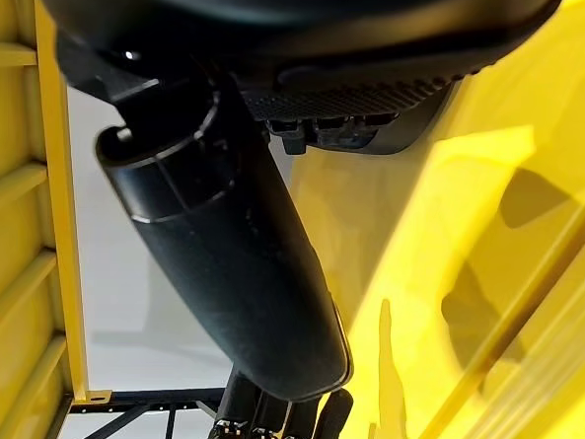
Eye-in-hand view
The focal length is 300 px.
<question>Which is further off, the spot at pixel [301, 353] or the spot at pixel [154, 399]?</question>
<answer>I'd go with the spot at pixel [154, 399].</answer>
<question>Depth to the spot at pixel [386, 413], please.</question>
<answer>Roughly 9.6 in from the viewpoint.</answer>
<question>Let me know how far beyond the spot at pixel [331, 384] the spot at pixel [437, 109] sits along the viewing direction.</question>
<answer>Depth difference is 5.1 in.</answer>
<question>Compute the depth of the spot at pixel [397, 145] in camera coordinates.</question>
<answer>Its depth is about 10.2 in.</answer>
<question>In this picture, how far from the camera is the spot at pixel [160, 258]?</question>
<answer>Its depth is about 2.8 in.</answer>
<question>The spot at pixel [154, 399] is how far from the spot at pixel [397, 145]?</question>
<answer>Close to 34.2 in.</answer>
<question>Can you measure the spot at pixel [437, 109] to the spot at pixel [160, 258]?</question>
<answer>I'd say 9.2 in.</answer>
